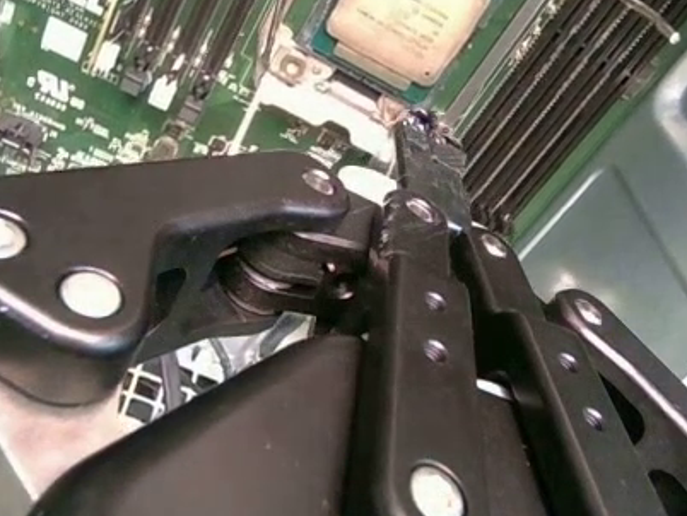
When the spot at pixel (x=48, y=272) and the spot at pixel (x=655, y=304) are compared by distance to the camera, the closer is the spot at pixel (x=48, y=272).
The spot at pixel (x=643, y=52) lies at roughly 0.22 m from the camera.
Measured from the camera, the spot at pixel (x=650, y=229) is 0.21 m away.
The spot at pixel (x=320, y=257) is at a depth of 0.11 m.
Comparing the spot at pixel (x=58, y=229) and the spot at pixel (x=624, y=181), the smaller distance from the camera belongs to the spot at pixel (x=58, y=229).
